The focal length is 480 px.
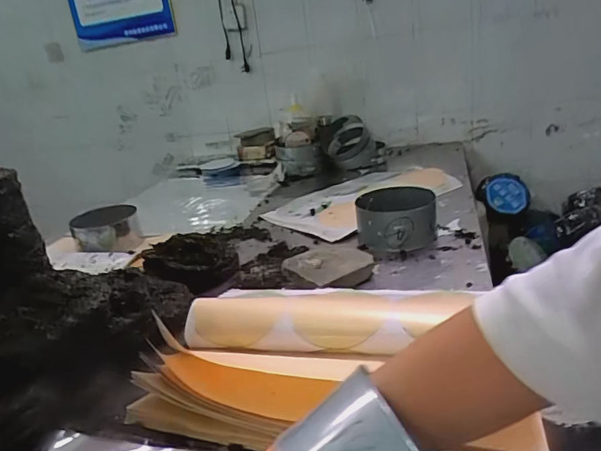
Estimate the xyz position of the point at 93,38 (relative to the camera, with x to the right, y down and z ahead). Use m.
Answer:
(-0.899, -0.811, 2.069)

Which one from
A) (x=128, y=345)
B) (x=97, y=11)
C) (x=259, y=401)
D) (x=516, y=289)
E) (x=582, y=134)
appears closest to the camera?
(x=516, y=289)

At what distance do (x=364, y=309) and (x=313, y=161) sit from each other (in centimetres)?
106.2

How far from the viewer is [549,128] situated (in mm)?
1751

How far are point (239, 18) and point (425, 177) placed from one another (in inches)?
43.80

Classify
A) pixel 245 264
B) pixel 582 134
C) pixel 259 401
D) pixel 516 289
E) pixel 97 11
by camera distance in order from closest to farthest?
pixel 516 289, pixel 259 401, pixel 245 264, pixel 582 134, pixel 97 11

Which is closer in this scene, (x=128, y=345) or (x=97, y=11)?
(x=128, y=345)

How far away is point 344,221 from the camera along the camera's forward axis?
1.24 m

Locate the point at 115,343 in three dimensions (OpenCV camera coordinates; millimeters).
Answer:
(-273, 175, 705)

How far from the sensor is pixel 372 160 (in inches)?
68.09

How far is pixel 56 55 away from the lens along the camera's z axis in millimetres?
2160

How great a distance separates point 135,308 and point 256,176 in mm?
1197

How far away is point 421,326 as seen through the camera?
2.286ft

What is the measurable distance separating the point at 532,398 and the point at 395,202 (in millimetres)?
853

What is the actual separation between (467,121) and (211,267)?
1245 mm

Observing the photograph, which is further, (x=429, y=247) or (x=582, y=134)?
(x=582, y=134)

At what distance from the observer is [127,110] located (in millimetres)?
2244

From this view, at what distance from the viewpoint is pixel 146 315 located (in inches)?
30.54

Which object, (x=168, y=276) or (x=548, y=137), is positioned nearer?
(x=168, y=276)

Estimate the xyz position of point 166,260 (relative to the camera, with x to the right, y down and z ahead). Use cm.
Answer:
(-28.6, 7.5, 102.3)

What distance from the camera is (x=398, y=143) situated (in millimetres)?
1912

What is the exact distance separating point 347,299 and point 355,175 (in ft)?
3.13

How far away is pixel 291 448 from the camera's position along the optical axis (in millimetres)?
374
